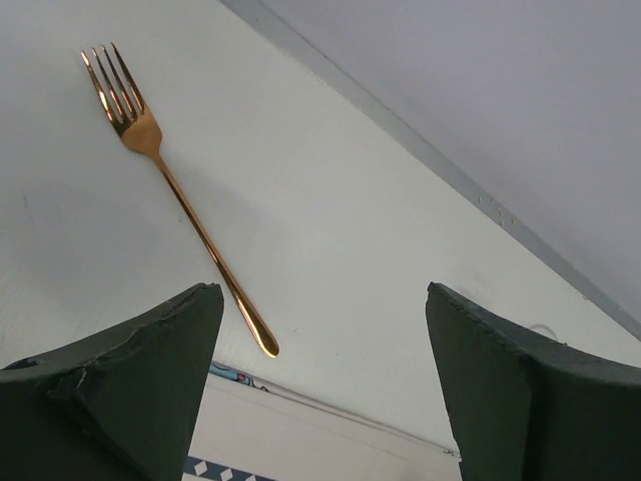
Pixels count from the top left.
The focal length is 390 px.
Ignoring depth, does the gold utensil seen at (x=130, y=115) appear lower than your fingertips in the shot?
no

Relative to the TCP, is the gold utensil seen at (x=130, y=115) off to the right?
no

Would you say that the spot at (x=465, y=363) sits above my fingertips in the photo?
no

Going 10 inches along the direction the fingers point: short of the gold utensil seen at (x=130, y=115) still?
no

